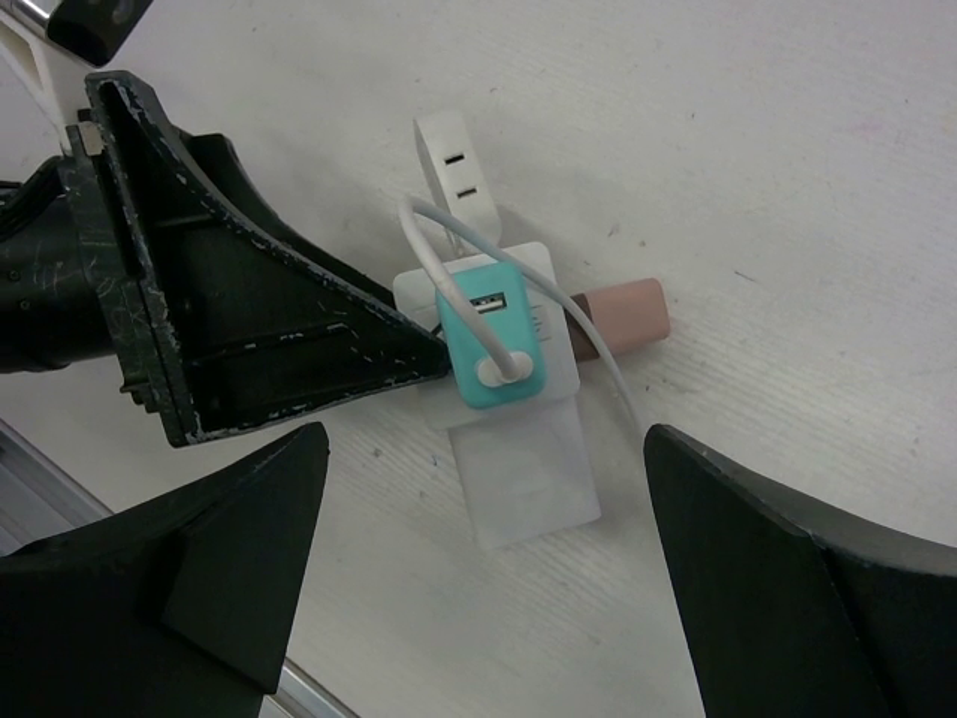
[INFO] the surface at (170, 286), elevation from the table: 5.8 inches
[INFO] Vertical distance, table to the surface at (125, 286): 6.2 inches
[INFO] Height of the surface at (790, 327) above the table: 0.0 inches
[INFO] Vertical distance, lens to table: 10.9 inches
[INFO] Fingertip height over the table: 5.2 inches
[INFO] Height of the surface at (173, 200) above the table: 6.1 inches
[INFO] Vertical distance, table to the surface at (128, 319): 6.1 inches
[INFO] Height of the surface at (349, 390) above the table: 4.3 inches
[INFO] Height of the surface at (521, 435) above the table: 2.3 inches
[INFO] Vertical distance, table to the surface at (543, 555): 0.0 inches
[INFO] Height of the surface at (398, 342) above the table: 4.2 inches
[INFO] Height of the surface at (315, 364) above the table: 4.6 inches
